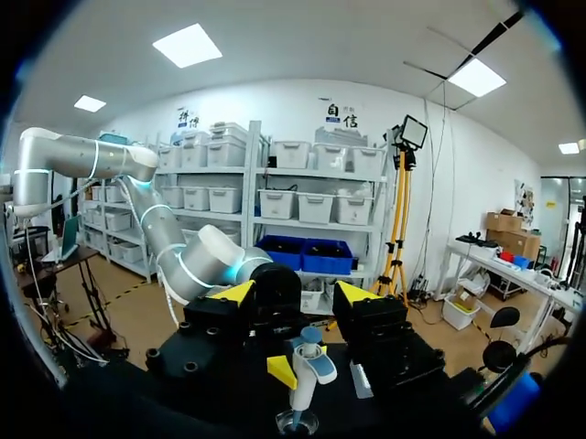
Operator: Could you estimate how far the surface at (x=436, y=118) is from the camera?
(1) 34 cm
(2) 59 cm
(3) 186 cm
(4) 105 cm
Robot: (3)
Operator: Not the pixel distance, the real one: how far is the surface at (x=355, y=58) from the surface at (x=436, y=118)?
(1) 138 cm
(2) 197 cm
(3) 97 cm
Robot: (1)
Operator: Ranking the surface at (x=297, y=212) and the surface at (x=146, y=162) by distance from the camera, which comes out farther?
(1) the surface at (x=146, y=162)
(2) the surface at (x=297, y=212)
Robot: (2)
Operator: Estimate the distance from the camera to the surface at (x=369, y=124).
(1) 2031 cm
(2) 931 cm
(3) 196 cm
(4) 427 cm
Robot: (3)
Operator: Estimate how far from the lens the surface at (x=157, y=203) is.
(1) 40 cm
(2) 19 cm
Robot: (1)
